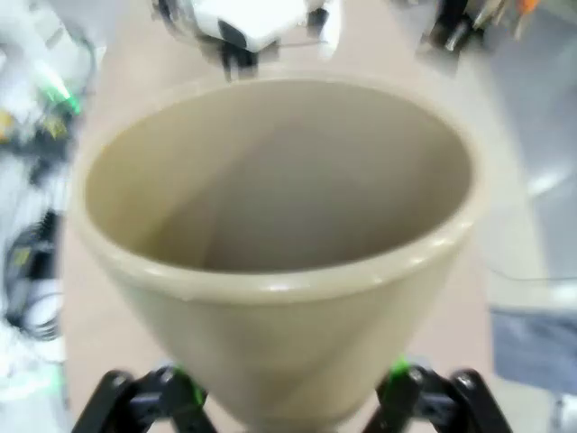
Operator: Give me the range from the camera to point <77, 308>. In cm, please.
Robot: Point <77, 308> lies at roughly 37.4 cm from the camera.
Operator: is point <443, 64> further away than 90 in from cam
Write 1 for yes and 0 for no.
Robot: 0
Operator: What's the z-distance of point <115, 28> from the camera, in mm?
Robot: The distance from the camera to point <115, 28> is 507 mm.
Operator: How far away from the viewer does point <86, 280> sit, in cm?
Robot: From the lens, point <86, 280> is about 38.4 cm away.
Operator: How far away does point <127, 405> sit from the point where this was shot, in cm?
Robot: Relative to the camera, point <127, 405> sits at a depth of 8.2 cm.
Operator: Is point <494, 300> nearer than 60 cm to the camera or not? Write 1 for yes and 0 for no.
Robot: 0
